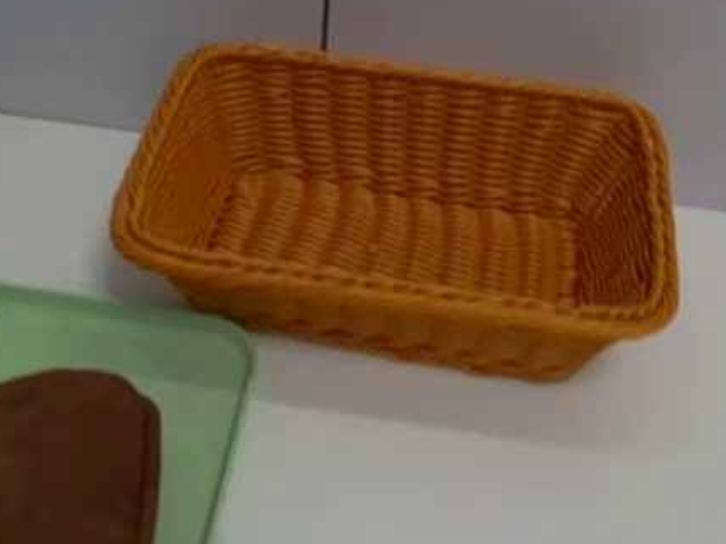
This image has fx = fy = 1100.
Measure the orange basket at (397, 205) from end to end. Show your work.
Actual size: about 29.5 cm
Endpoints: (126, 169), (678, 254)
Size in the image = sqrt((678 - 126)^2 + (254 - 169)^2) = 559 px
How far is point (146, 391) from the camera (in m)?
0.59
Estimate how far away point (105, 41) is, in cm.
71.9
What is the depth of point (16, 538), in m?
0.49
